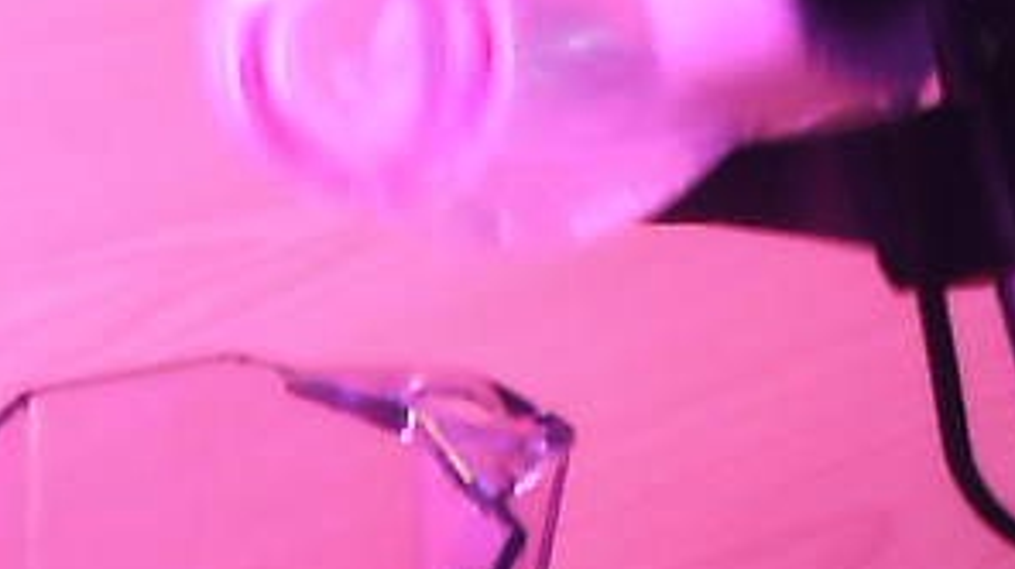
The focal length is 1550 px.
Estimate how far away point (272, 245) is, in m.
0.485
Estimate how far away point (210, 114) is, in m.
0.572
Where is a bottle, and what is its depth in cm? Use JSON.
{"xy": [433, 46], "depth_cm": 18.9}
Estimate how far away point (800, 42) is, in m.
0.185
